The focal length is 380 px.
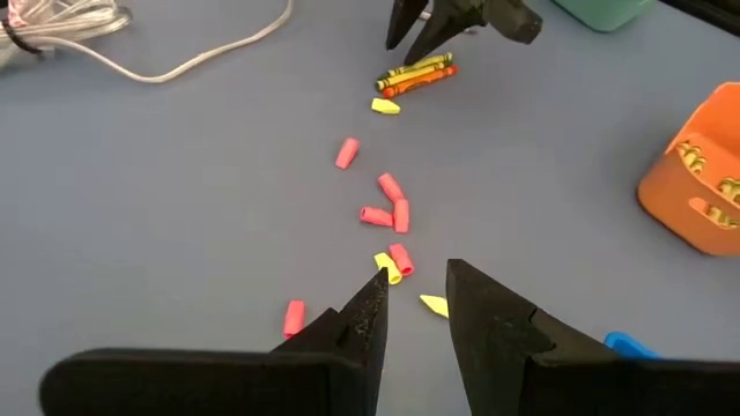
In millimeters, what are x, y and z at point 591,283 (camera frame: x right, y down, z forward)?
(169, 56, 289)

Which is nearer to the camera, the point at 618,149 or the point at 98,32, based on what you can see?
the point at 98,32

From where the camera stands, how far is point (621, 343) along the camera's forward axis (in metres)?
0.205

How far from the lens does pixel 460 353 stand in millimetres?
89

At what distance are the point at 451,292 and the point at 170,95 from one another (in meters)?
0.323

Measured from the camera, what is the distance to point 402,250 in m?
0.272

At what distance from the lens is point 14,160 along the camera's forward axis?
0.897 ft

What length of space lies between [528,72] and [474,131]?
0.119 m

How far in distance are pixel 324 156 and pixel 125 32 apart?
0.233 m

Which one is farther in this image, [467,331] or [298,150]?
[298,150]

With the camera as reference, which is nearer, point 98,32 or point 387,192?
point 387,192

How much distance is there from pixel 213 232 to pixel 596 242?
30.2 centimetres

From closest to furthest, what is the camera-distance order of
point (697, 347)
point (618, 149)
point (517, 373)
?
point (517, 373) → point (697, 347) → point (618, 149)

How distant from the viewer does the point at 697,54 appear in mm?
464

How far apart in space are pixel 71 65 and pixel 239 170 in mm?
187

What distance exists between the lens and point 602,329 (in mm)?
272

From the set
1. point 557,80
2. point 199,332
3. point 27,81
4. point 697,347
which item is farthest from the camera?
point 557,80

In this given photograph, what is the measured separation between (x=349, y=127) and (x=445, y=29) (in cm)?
11.9

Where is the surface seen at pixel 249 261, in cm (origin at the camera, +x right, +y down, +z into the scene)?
(-8.7, 3.5, 26.0)

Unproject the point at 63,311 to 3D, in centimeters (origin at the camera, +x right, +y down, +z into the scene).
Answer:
(-19.2, 6.2, 22.9)

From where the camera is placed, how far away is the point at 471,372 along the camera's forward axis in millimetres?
83

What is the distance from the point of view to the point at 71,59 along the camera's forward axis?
0.326 meters

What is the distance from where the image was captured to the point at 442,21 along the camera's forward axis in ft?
1.033
